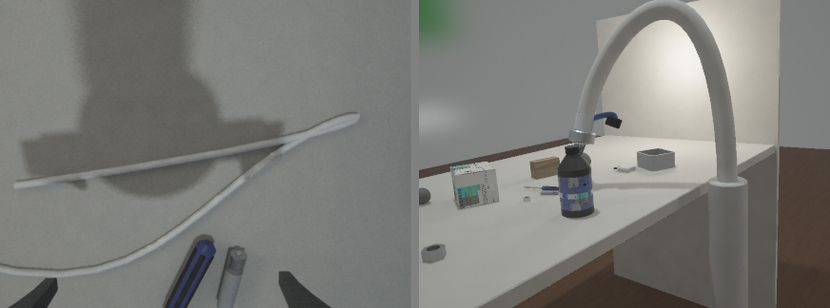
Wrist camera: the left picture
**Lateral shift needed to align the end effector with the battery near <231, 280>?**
Right: 3.3 cm.

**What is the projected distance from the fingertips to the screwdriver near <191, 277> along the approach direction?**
Around 6.3 cm.

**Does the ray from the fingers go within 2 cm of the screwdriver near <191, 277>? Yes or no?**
No.

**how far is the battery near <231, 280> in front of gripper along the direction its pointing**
Around 7.0 cm.

